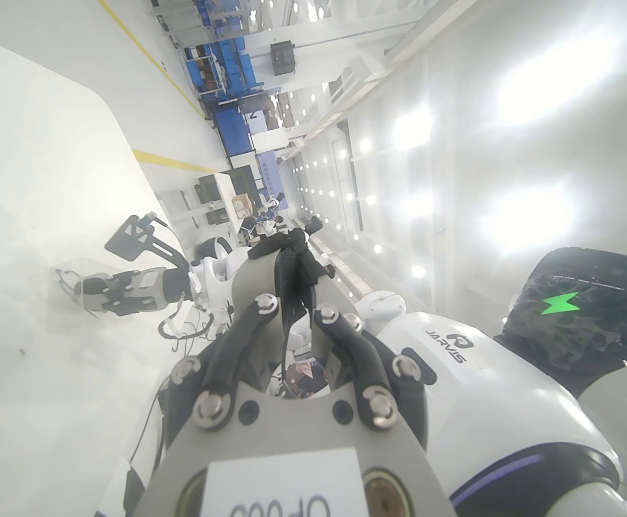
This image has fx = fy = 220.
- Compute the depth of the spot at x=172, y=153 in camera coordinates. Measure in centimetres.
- 263.8 cm.
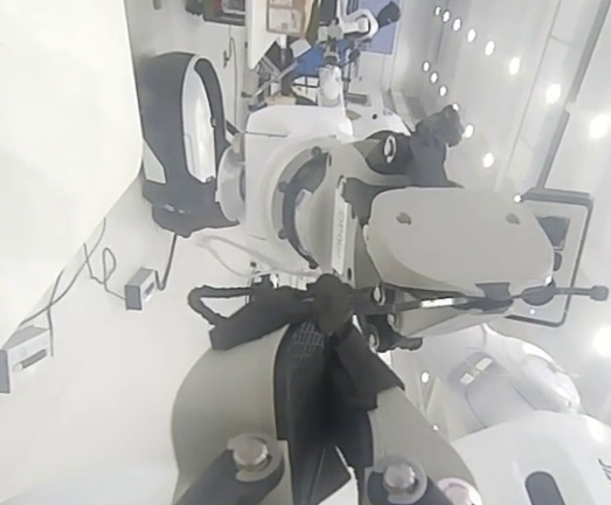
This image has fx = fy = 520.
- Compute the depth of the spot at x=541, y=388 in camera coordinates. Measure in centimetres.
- 56.6 cm.
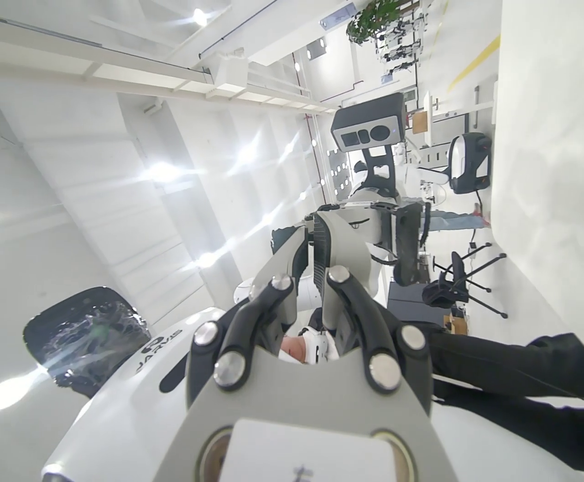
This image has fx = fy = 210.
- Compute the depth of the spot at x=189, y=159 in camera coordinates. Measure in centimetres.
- 424.5 cm.
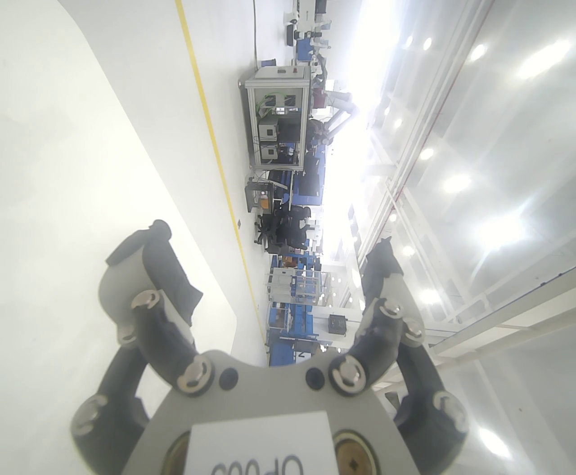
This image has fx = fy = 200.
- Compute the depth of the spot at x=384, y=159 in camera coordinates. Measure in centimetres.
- 601.7 cm.
